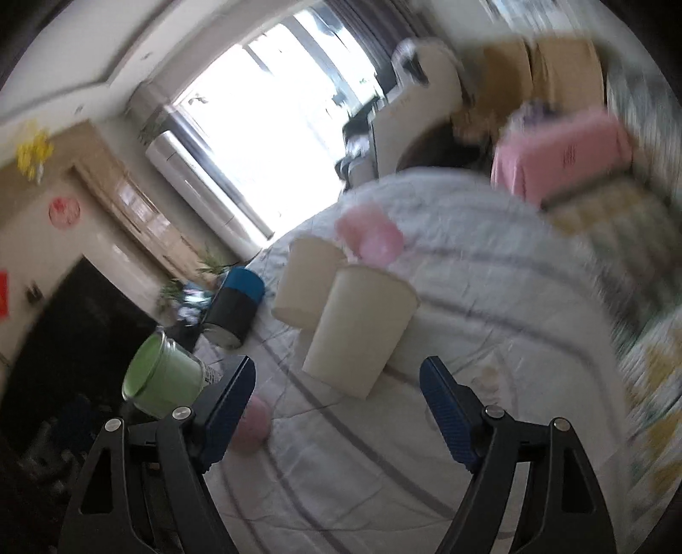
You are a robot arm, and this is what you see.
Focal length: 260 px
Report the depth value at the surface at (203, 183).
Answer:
around 2.19m
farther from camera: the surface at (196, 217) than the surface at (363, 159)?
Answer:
yes
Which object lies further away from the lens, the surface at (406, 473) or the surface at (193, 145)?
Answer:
the surface at (193, 145)
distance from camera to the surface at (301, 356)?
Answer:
around 0.26m
